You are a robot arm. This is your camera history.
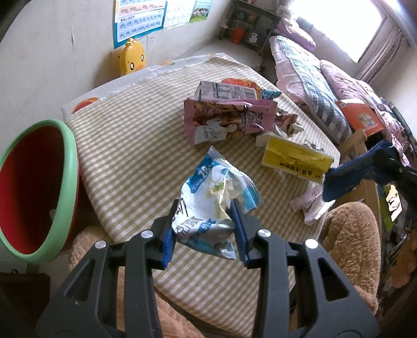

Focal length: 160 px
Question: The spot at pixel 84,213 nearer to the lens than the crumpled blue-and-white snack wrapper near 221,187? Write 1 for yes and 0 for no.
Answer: 0

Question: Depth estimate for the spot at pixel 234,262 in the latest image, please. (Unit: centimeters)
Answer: Roughly 18.2 centimetres from the viewpoint.

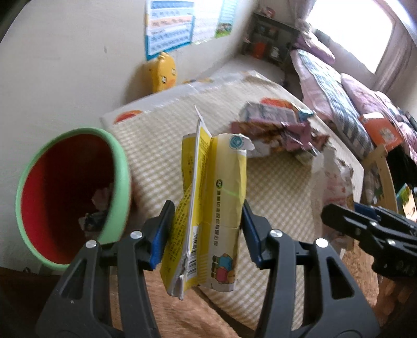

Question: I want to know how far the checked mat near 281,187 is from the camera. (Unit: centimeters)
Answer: About 25.4 centimetres.

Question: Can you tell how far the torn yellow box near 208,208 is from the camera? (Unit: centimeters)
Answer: Around 10.0 centimetres.

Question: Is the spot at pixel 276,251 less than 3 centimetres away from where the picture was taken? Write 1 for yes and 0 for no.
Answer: 0

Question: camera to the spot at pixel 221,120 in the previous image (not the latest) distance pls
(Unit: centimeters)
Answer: It's 23.3 centimetres away.

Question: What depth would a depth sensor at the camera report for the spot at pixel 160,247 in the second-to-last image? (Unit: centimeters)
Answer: About 7.2 centimetres.

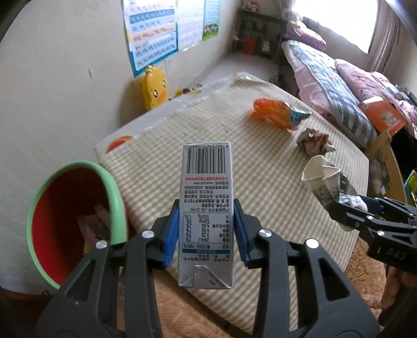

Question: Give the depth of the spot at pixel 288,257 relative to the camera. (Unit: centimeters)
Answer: I'd estimate 6.3 centimetres.

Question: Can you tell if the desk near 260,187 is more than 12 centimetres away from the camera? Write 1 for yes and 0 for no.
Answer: 1

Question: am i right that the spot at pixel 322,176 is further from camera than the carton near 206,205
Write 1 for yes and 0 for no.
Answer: 1

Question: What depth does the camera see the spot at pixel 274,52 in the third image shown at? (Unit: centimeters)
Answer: Roughly 178.6 centimetres from the viewpoint.

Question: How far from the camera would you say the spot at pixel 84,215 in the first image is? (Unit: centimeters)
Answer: I'd estimate 16.9 centimetres.

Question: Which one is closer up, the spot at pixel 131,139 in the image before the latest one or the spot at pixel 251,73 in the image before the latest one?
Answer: the spot at pixel 131,139 in the image before the latest one

